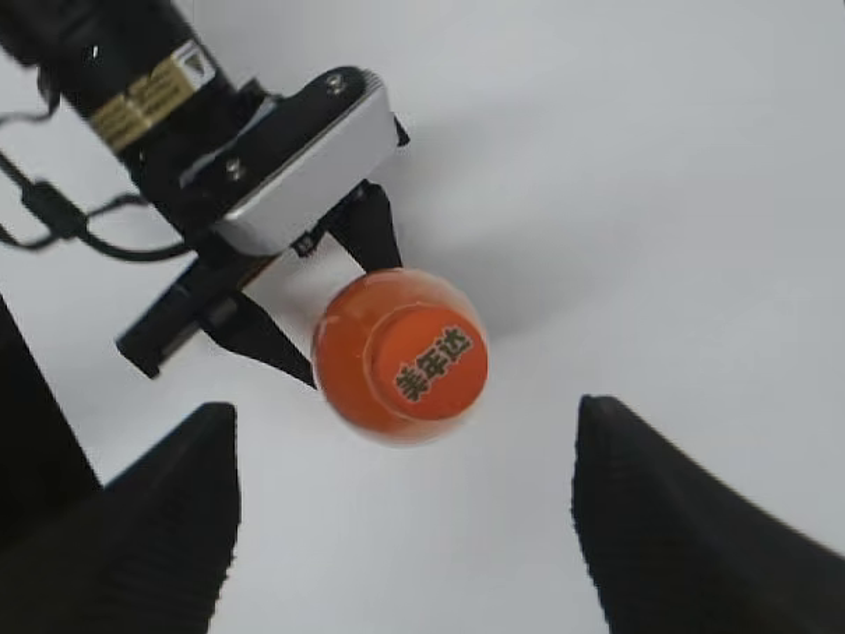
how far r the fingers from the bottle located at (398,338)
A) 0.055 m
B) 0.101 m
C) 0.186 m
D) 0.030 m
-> A) 0.055 m
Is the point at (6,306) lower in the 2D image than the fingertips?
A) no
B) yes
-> A) no
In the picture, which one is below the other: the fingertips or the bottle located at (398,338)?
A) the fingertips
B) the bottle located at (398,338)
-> A) the fingertips
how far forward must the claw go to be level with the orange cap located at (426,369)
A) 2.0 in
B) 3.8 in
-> A) 2.0 in
